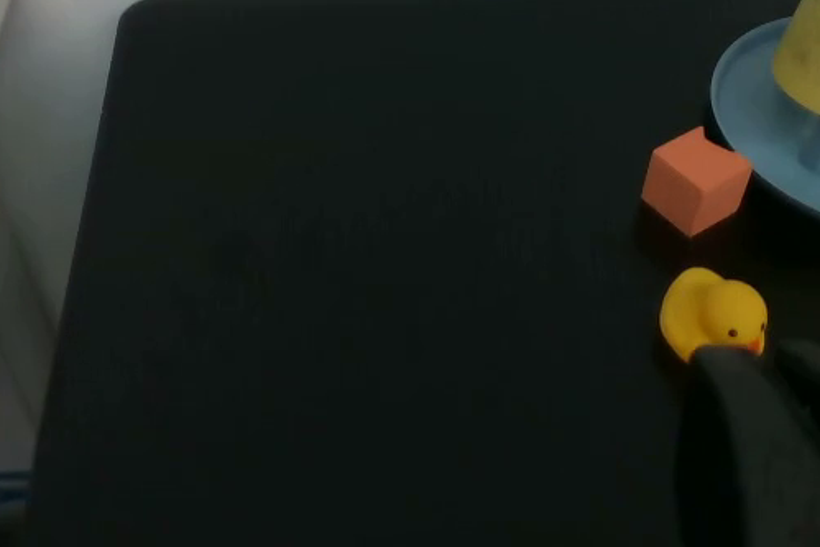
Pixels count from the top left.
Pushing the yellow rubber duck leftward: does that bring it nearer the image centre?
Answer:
Yes
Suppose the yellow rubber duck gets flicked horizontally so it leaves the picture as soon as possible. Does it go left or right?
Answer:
Right
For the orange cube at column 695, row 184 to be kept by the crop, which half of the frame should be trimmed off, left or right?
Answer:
Left
